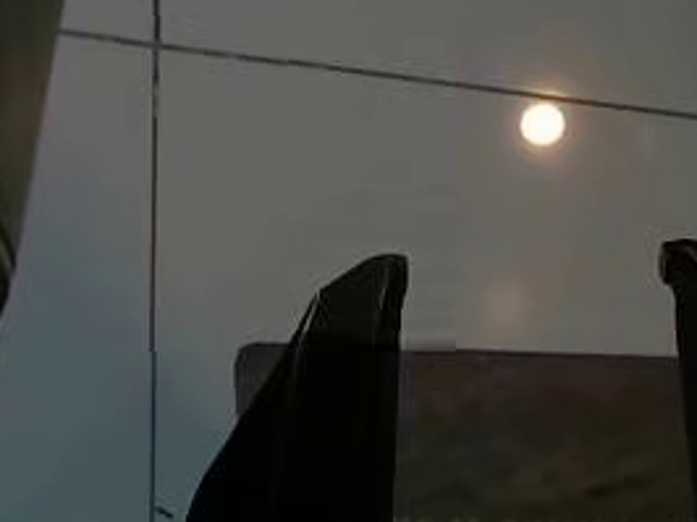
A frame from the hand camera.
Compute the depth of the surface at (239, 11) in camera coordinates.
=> That's 61 cm.
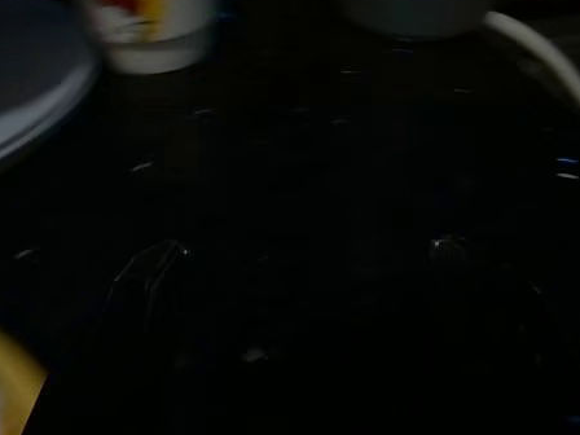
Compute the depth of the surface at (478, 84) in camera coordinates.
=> That's 31 cm.
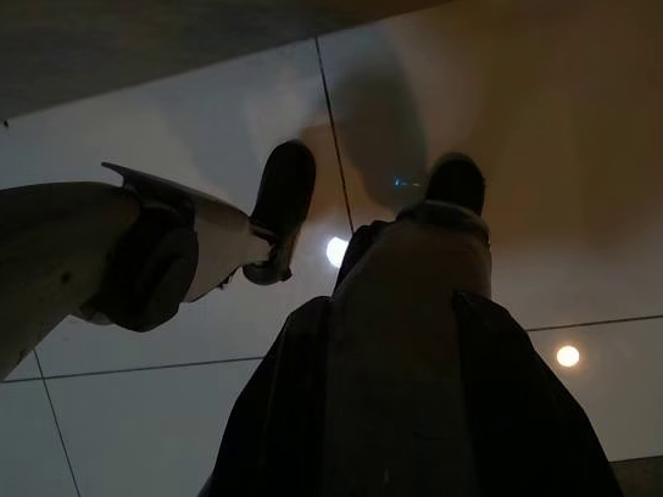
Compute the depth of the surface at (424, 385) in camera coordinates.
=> That's 9 cm.
